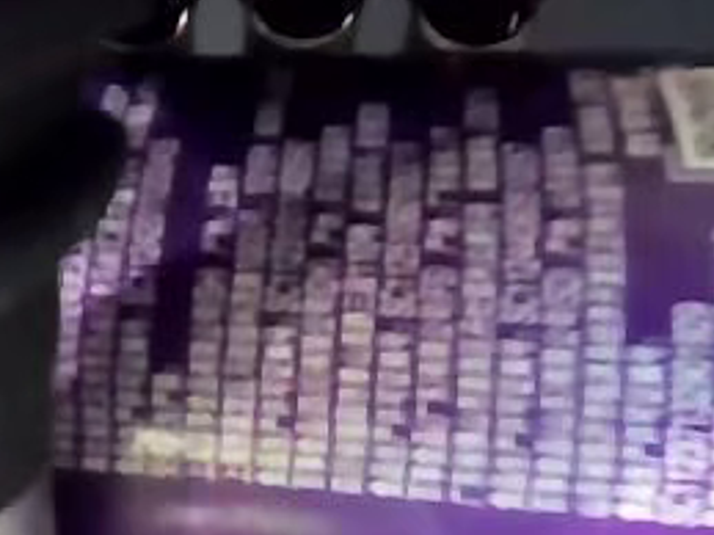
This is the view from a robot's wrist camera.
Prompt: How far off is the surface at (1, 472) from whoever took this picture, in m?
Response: 0.059 m

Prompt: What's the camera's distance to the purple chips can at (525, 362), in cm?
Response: 7.8 cm

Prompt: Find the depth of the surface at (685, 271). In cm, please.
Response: 8.3 cm

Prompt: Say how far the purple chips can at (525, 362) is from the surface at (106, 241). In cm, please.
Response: 3.9 cm

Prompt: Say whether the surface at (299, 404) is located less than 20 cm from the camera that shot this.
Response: Yes

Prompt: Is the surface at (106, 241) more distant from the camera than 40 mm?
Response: Yes

